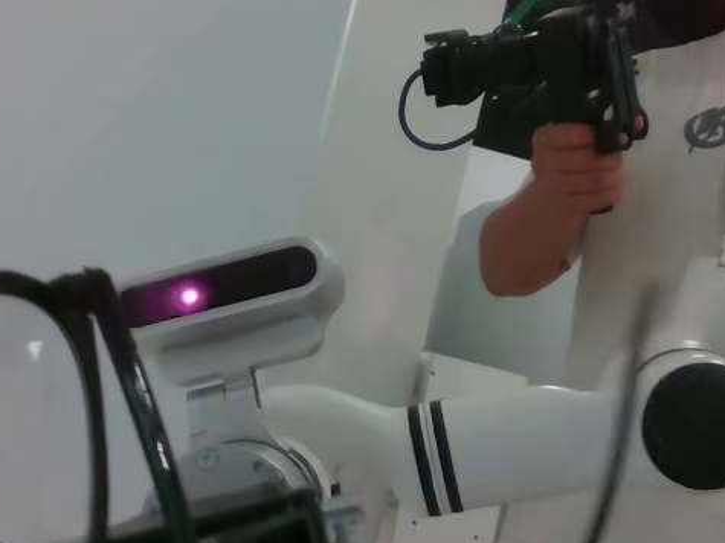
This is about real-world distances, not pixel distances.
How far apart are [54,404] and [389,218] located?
128.2 centimetres

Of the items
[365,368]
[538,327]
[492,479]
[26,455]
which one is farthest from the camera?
[538,327]

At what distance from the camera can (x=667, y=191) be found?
1.047m

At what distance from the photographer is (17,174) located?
2.364 ft

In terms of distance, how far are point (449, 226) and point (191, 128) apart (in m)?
1.247

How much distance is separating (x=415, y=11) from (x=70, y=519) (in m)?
1.541

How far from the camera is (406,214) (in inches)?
76.48

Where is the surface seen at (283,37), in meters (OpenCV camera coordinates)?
(-0.066, -0.195, 0.771)

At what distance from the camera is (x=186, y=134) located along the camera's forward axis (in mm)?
748

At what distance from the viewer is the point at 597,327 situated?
105.0 centimetres

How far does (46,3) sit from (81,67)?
0.058m

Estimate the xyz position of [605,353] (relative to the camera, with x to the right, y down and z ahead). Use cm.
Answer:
(26.4, 8.9, 103.7)

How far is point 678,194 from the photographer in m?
1.040

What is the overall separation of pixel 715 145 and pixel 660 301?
18.1 cm

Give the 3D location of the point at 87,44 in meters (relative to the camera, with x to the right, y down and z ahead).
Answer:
(-0.220, -0.182, 0.739)

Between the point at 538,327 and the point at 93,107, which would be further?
the point at 538,327

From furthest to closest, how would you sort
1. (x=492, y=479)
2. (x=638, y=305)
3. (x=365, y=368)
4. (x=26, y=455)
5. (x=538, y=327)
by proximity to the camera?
(x=538, y=327)
(x=365, y=368)
(x=638, y=305)
(x=26, y=455)
(x=492, y=479)

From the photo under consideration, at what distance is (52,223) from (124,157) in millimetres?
77

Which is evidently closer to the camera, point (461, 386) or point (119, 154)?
point (119, 154)

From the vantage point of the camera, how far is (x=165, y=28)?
29.61 inches

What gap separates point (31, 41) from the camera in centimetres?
73.1

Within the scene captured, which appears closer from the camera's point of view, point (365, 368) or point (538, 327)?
point (365, 368)

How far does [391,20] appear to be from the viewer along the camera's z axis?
2010 mm
